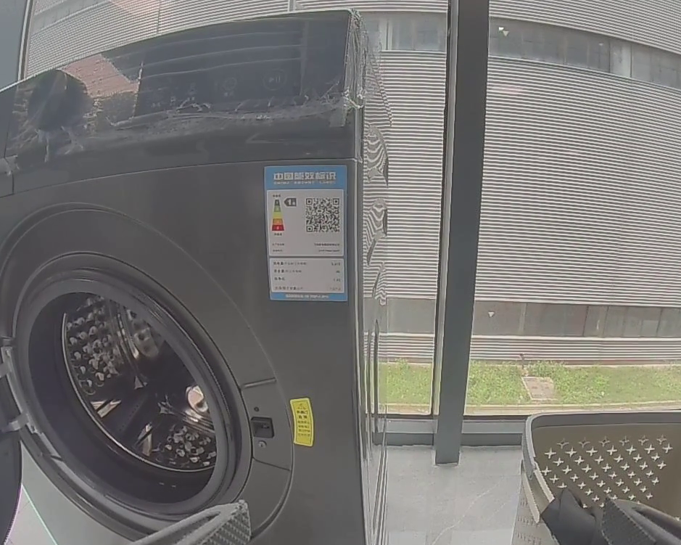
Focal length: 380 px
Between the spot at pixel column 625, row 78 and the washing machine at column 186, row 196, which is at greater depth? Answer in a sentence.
Comparing the spot at pixel column 625, row 78 with the washing machine at column 186, row 196, the object at greater depth is the spot at pixel column 625, row 78.
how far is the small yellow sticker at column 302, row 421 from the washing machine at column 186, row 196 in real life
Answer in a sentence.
The small yellow sticker at column 302, row 421 lies at a distance from the washing machine at column 186, row 196 of about 0.229m.
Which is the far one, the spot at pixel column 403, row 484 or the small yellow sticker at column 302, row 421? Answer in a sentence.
Between the spot at pixel column 403, row 484 and the small yellow sticker at column 302, row 421, the object deeper in the scene is the spot at pixel column 403, row 484.
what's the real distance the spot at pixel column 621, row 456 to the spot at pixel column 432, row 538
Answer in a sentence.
A string stretched from the spot at pixel column 621, row 456 to the spot at pixel column 432, row 538 would measure 0.432m.
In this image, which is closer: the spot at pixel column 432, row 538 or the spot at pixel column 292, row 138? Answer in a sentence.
The spot at pixel column 432, row 538 and the spot at pixel column 292, row 138 differ in depth, and the closer of them is the spot at pixel column 292, row 138.
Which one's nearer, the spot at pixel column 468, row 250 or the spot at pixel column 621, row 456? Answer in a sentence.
Depth-wise, of the spot at pixel column 468, row 250 and the spot at pixel column 621, row 456, the nearer is the spot at pixel column 621, row 456.
